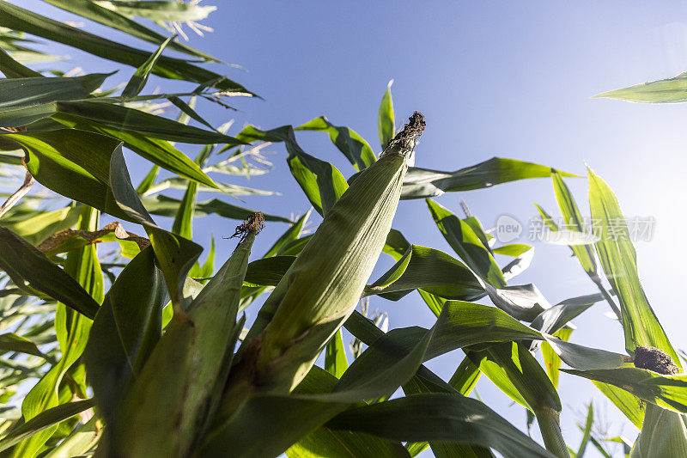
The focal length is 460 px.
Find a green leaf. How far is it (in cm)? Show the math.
Pixel: (624, 271)
Opposite edges: (590, 169), (677, 365)
Apparent size = √((677 − 590)² + (365 − 169)²) = 214 px
Actual size ≈ 30.0 cm
Distance from the camera = focal length × actual size ÷ apparent size = 460 × 30.0 ÷ 214 = 64.5 cm
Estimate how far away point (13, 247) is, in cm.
45.7
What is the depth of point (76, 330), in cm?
61.9
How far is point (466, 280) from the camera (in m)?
0.545
